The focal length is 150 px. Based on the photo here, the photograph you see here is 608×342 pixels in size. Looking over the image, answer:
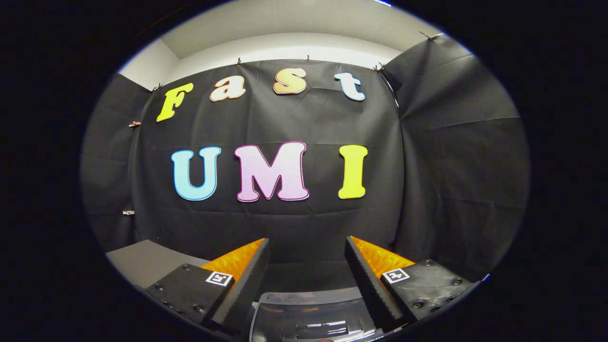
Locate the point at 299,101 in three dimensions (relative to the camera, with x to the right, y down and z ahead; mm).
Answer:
(-51, -471, 779)

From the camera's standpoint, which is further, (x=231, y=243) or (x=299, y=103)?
(x=299, y=103)

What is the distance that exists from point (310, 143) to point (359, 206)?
469mm

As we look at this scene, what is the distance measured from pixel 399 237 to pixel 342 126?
89.8cm

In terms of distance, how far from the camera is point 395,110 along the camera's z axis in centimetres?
85.3

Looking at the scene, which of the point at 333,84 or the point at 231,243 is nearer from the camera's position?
the point at 231,243

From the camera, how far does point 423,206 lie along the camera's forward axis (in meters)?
0.665

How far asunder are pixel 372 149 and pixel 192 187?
41.13 inches

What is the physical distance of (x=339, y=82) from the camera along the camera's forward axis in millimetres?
834

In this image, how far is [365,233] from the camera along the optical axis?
786 mm

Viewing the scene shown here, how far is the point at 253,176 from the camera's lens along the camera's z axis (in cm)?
71.4

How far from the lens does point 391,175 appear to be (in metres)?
0.832

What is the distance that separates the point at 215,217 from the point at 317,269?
657 millimetres

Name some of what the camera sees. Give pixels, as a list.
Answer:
- lid [313, 323]

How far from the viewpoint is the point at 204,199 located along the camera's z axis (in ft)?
2.155

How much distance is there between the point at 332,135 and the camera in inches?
31.28

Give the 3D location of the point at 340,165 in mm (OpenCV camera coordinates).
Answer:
(170, -49, 789)
